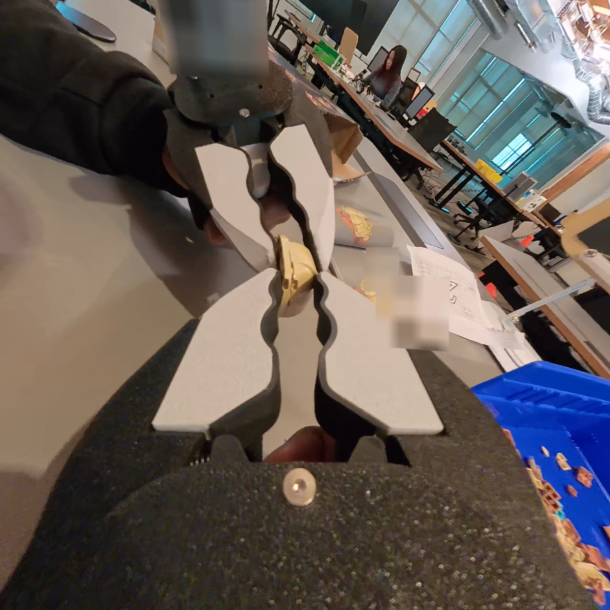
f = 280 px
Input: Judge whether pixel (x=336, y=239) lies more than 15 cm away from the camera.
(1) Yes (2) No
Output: (1)
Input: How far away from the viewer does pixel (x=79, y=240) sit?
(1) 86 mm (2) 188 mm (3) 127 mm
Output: (2)
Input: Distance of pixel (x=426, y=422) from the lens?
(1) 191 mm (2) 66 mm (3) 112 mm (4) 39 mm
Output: (2)
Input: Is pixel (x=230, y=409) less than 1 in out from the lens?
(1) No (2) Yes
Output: (1)
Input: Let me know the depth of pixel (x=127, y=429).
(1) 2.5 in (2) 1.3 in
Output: (1)
